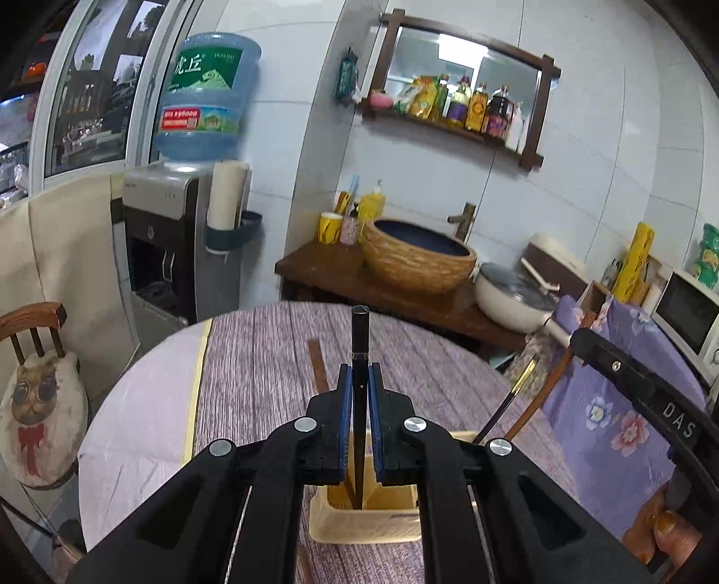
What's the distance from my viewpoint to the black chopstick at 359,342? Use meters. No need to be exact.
0.12 meters

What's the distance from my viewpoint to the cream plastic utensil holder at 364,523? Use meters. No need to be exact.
0.16 meters

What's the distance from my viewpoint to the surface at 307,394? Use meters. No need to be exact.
0.40 meters

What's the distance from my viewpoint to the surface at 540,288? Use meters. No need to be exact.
0.73 meters

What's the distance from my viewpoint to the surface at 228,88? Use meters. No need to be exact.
0.49 meters

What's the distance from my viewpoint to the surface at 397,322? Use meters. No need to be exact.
0.64 meters

